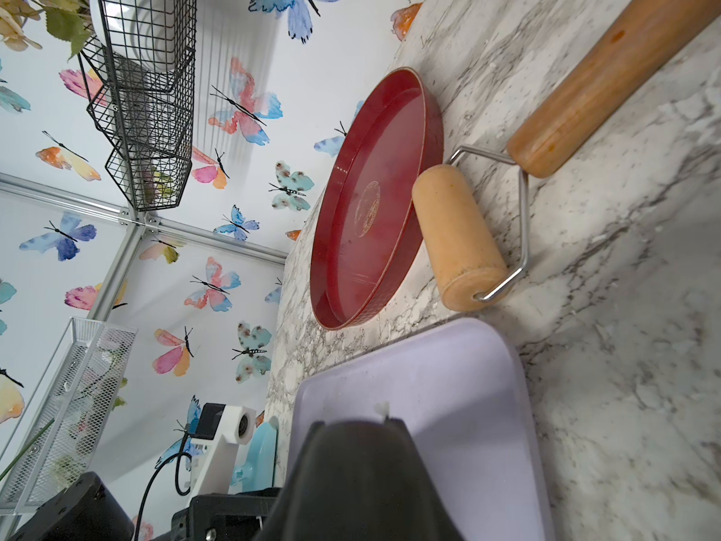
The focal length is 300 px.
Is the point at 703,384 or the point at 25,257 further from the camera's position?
the point at 25,257

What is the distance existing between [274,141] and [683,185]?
61.1 centimetres

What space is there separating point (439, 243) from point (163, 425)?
2.462 ft

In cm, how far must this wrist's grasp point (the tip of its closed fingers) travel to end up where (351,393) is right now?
23.4

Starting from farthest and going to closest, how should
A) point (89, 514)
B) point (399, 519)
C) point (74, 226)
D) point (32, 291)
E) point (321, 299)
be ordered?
point (74, 226) > point (32, 291) > point (321, 299) > point (89, 514) > point (399, 519)

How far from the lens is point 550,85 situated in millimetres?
188

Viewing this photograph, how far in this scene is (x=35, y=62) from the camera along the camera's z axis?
482mm

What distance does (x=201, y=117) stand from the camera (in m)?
0.569

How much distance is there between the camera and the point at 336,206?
52.2 cm

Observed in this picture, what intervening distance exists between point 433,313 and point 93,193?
0.884 metres

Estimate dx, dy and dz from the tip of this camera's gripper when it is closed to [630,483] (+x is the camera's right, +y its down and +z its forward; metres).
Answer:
(0.102, 0.023, 0.020)

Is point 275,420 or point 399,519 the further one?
point 275,420

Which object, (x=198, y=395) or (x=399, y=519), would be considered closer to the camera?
(x=399, y=519)

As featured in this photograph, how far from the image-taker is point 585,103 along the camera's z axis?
0.463ft

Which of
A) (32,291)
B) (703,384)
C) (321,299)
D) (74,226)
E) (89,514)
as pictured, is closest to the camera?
(703,384)

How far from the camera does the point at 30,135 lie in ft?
1.924

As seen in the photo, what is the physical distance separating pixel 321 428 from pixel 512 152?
0.522 ft

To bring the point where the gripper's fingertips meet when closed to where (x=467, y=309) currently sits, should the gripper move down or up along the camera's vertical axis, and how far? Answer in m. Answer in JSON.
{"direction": "up", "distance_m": 0.028}

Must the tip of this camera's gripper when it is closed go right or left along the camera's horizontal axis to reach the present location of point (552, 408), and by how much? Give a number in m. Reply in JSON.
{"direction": "right", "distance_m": 0.092}

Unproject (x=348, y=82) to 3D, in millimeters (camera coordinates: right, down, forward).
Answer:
(-21, -295, 506)

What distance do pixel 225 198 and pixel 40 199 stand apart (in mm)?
426

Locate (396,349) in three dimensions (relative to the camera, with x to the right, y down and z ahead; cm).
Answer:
(3.0, 6.2, 25.6)

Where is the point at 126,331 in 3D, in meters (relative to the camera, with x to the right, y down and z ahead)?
(-0.432, 0.105, 0.540)

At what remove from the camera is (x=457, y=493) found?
0.179m

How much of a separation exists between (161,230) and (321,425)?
2.899 feet

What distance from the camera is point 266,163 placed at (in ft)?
2.148

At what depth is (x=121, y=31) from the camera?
298 millimetres
